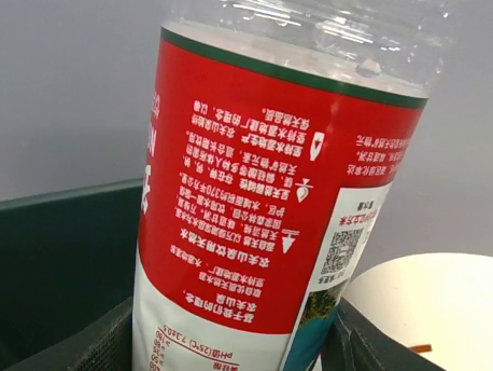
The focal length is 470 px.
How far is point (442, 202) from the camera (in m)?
0.507
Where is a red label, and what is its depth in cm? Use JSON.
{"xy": [265, 140], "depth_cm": 8.1}
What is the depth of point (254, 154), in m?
0.082
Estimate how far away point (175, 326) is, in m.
0.102
